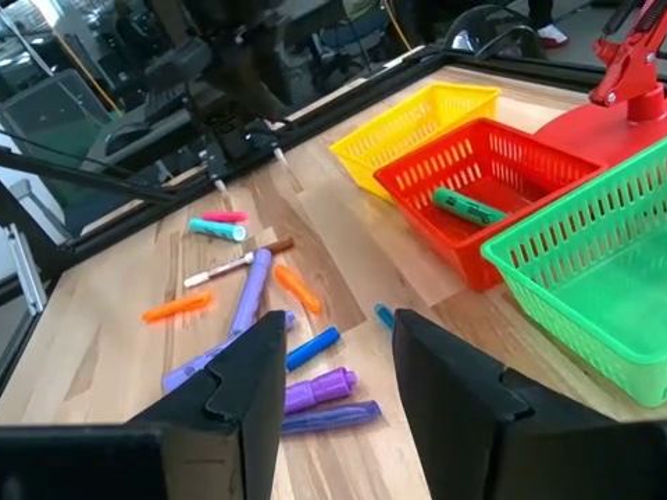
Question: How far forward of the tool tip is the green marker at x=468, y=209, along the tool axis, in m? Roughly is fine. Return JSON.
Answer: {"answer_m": 0.27}

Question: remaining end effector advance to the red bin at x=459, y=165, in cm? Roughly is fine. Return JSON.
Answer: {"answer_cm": 32}

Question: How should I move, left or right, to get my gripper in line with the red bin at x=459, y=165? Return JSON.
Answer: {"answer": "right"}

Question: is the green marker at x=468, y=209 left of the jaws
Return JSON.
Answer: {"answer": false}

